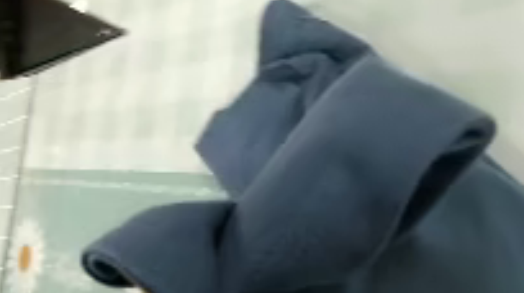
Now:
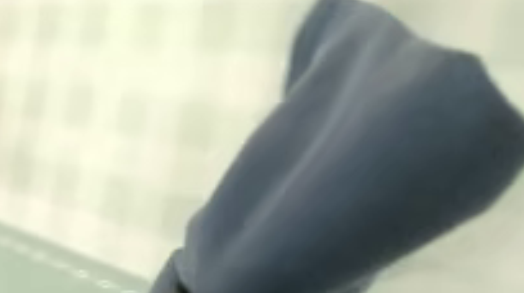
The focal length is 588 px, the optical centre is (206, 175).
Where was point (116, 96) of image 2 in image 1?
[185, 23]
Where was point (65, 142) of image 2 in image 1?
[141, 75]
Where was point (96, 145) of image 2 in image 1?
[167, 68]
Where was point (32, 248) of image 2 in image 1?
[110, 174]
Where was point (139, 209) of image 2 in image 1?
[203, 109]
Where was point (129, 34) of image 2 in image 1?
out of view
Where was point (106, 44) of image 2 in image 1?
out of view
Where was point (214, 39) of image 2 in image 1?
out of view
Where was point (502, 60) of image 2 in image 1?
out of view
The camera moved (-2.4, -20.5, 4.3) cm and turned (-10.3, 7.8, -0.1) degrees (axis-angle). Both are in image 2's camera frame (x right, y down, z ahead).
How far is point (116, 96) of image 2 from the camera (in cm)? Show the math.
Match in image 1: (185, 23)
Lens distortion: small
With the camera's turn undone = (185, 23) rotated by (10.3, -7.8, 0.1) degrees = (100, -100)
Shift in y = -100 − 96 = -196 px
Pixels from centre = -100 − 175 = -275 px
Depth = (focal length × move down − pixels from centre × move ahead) ÷ shift = (588 × (-20.5) − (-275) × 4.3) ÷ (-196) = (-12054 − (-1182.5)) ÷ (-196) = -10871.5 ÷ (-196) = 55.5 cm
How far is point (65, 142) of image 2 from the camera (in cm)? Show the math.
Match in image 1: (141, 75)
Lens distortion: small
With the camera's turn undone = (141, 75) rotated by (10.3, -7.8, 0.1) degrees = (53, -43)
Shift in y = -43 − 142 = -185 px
Pixels from centre = -43 − 175 = -218 px
Depth = (focal length × move down − pixels from centre × move ahead) ÷ shift = (588 × (-20.5) − (-218) × 4.3) ÷ (-185) = (-12054 − (-937.4)) ÷ (-185) = -11116.6 ÷ (-185) = 60.1 cm
